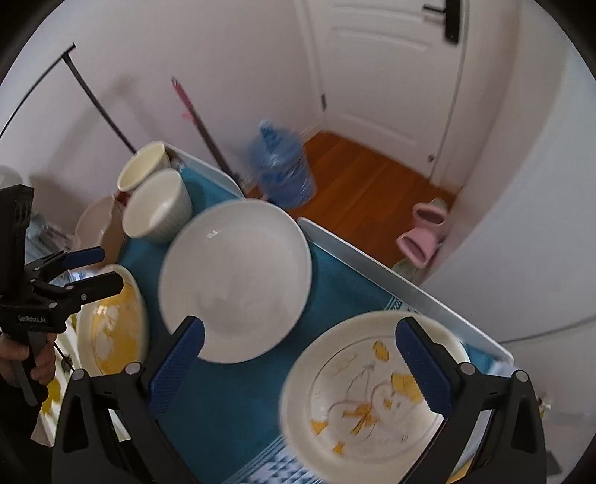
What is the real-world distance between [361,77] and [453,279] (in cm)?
93.5

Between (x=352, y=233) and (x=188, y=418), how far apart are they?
2.958 ft

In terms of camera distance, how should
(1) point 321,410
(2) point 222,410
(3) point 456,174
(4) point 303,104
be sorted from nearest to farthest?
(1) point 321,410, (2) point 222,410, (3) point 456,174, (4) point 303,104

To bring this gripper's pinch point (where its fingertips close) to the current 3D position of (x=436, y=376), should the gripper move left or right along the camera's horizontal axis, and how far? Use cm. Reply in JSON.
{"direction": "right", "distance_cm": 5.2}

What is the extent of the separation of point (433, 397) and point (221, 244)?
0.246 metres

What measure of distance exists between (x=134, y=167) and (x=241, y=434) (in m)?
0.450

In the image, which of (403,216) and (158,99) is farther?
(403,216)

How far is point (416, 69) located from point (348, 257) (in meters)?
0.895

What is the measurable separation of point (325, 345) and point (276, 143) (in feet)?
2.607

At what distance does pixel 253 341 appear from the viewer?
0.203 meters

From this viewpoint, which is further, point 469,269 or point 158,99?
point 158,99

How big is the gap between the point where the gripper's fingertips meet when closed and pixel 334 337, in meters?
0.068

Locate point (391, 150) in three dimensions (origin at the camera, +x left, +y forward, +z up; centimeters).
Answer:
(-50.1, 107.2, 53.3)

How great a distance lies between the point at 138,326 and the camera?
0.235 meters

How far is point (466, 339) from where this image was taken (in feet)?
0.538

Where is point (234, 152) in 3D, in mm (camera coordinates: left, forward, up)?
(288, 958, 450)

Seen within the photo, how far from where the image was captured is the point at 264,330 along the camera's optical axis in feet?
0.680

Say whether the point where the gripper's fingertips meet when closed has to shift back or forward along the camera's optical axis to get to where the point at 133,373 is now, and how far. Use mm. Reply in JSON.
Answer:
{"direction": "back", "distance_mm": 70}

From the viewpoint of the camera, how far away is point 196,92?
2.078 ft

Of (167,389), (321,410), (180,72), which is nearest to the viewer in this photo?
(167,389)

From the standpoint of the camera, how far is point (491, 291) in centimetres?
28.9

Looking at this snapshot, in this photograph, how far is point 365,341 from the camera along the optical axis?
18.1 centimetres

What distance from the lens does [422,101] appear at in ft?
2.280

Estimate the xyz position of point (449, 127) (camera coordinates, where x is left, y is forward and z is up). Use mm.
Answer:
(-638, 705, 516)

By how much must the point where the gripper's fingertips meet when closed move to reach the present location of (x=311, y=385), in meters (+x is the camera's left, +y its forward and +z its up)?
(-0.011, 0.043, -0.079)

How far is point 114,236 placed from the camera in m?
0.304

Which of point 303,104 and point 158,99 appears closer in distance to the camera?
point 158,99
